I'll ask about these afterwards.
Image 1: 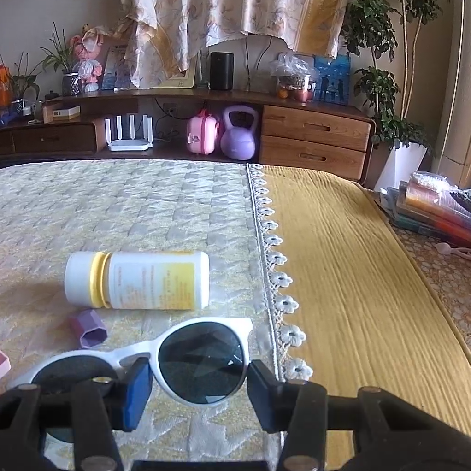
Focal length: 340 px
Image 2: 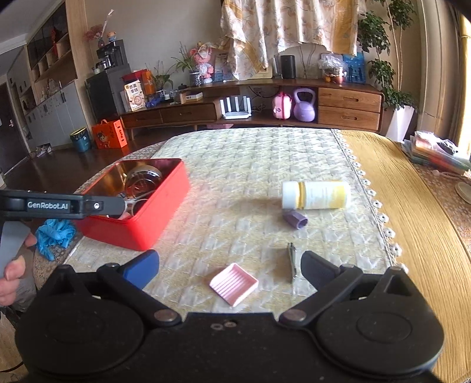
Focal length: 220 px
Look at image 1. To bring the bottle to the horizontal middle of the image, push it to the right.
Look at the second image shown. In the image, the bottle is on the right.
